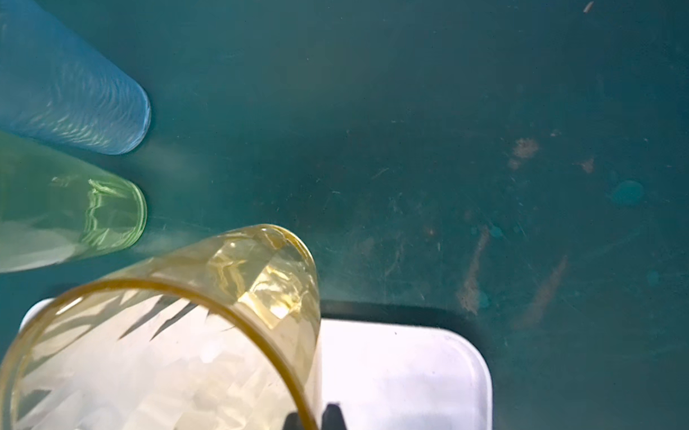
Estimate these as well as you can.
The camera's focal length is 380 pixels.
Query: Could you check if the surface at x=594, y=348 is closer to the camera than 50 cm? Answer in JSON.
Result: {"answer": true}
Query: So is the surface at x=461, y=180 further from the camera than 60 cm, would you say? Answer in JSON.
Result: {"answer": false}
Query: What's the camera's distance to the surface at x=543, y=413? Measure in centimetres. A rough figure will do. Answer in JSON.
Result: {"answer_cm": 27}
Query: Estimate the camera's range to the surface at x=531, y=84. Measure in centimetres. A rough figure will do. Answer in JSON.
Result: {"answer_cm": 29}
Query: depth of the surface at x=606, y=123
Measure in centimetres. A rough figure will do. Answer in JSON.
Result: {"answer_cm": 28}
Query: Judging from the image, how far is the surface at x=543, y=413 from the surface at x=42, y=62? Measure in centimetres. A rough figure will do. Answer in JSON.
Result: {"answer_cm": 38}
